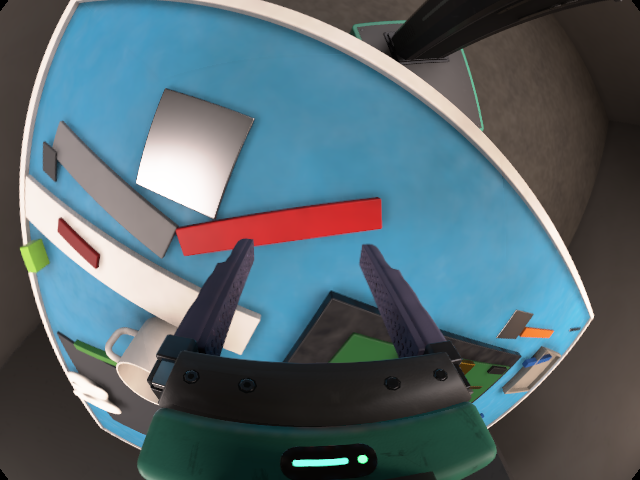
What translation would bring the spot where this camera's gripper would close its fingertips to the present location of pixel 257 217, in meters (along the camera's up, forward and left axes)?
(0.031, 0.058, 0.052)

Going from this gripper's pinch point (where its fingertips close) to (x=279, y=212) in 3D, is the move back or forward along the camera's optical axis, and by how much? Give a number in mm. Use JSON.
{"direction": "forward", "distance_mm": 58}

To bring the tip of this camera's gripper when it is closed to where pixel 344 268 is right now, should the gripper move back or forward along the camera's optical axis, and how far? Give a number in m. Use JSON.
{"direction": "forward", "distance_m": 0.097}

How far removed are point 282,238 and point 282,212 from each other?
0.027 m

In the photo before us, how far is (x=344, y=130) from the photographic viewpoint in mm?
209

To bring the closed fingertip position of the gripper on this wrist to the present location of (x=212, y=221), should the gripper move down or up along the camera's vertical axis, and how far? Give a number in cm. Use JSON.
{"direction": "up", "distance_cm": 2.8}

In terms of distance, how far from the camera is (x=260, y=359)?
0.316 metres

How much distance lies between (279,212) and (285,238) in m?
0.027

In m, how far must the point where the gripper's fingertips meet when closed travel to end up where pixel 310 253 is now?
0.088

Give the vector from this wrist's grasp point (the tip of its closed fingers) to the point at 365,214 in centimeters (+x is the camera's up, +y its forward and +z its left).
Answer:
(3.4, 6.5, -5.4)

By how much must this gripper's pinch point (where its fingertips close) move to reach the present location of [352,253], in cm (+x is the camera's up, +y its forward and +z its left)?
(-0.6, 9.1, -4.4)

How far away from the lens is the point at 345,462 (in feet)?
0.103

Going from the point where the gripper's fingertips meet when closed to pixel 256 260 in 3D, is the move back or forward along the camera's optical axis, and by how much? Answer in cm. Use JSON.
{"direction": "forward", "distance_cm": 8.6}

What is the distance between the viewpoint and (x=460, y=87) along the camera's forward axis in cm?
59.2

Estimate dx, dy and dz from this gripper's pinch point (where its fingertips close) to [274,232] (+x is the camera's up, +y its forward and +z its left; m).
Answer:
(0.016, 0.065, 0.037)

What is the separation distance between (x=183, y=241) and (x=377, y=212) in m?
0.208

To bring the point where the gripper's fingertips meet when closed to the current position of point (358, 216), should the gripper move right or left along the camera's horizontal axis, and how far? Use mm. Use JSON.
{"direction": "right", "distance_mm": 47}

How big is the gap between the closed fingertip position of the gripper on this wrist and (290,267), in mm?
98

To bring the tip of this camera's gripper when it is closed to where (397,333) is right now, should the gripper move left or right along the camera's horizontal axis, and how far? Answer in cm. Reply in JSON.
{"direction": "right", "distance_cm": 4.3}

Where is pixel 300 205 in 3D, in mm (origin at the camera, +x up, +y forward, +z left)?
(34, 234, 19)
